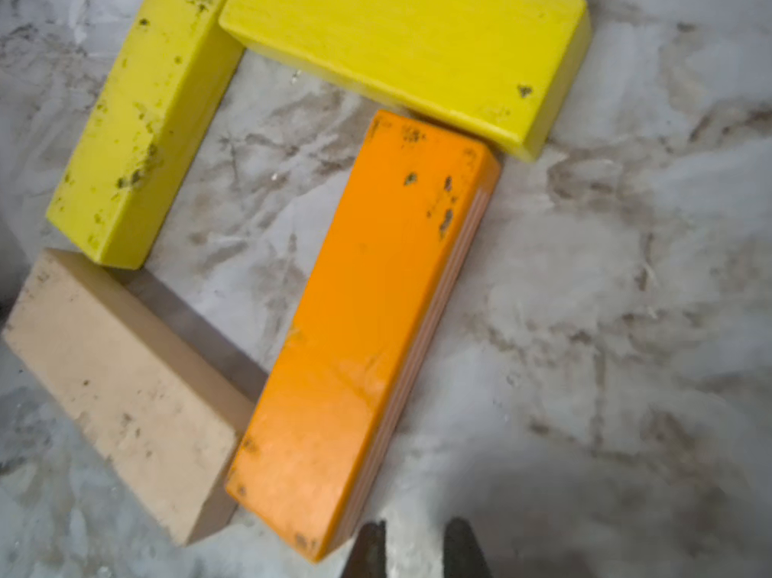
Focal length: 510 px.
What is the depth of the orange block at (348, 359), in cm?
10.1
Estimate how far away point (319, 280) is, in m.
0.113
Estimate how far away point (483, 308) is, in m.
0.112
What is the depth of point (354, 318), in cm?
10.8
